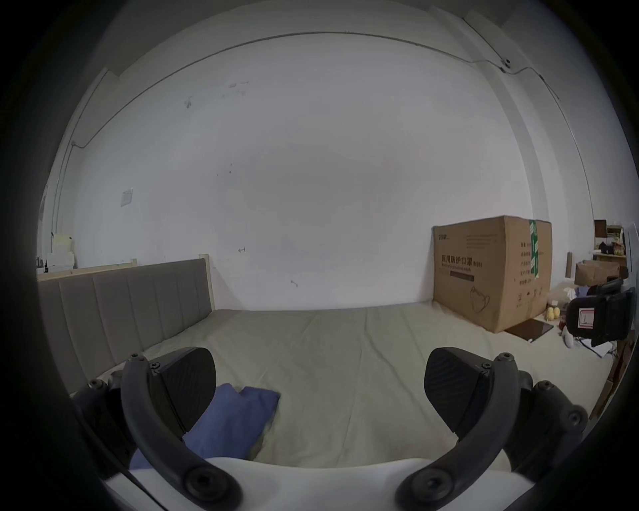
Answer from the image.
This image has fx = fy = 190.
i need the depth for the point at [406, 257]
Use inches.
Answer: 43.6 inches
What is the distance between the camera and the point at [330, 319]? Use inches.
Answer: 36.6 inches
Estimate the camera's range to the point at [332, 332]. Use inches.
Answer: 30.7 inches
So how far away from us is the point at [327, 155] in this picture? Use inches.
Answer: 42.7 inches
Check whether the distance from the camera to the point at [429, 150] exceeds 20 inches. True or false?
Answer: true
